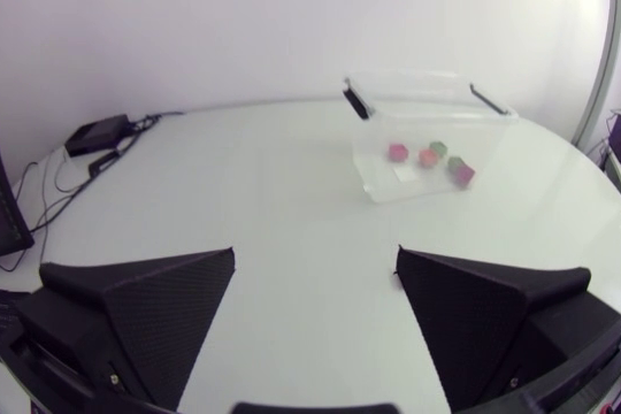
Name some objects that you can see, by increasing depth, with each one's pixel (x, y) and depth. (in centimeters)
1. pink cube: [397, 153], 36.3 cm
2. green cube: [437, 147], 36.7 cm
3. pink cube: [428, 158], 38.1 cm
4. green cube: [454, 163], 40.3 cm
5. clear plastic container: [469, 162], 40.6 cm
6. pink cube: [464, 174], 42.7 cm

